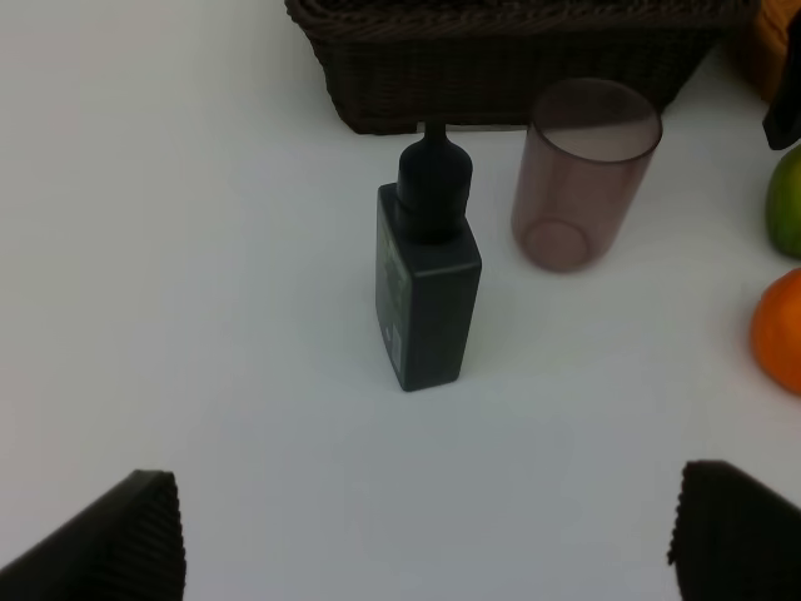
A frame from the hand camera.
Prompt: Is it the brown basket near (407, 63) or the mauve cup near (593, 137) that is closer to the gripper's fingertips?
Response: mauve cup

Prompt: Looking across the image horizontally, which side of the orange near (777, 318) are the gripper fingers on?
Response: left

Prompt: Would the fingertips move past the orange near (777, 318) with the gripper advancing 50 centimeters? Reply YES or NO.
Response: YES

